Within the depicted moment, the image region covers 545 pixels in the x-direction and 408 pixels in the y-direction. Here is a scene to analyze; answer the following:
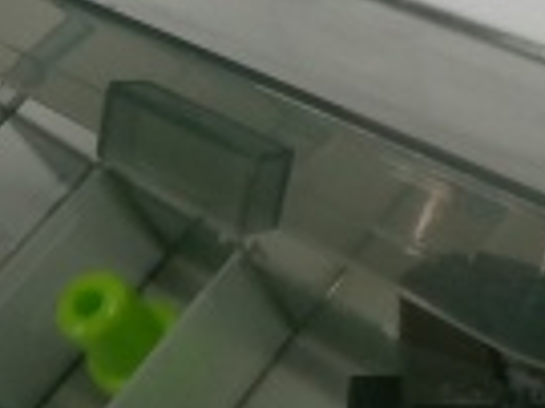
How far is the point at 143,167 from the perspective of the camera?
127mm

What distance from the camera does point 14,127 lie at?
0.26 m

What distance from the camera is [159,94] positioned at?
119 mm

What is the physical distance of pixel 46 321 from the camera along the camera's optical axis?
23.0cm

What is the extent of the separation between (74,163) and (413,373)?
19.7cm

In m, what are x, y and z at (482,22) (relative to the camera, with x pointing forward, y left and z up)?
(0.271, -0.065, 0.056)

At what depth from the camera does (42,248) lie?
22.1 centimetres

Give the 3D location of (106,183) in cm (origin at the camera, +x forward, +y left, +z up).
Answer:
(22.7, 4.0, 0.4)

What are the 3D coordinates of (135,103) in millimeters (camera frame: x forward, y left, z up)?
(121, 17, 13)

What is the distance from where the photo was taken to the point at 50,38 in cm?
13.8

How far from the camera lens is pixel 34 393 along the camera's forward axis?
23.6 cm

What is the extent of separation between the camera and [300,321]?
22.3cm

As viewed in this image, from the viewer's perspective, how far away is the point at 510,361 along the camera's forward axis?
0.09m
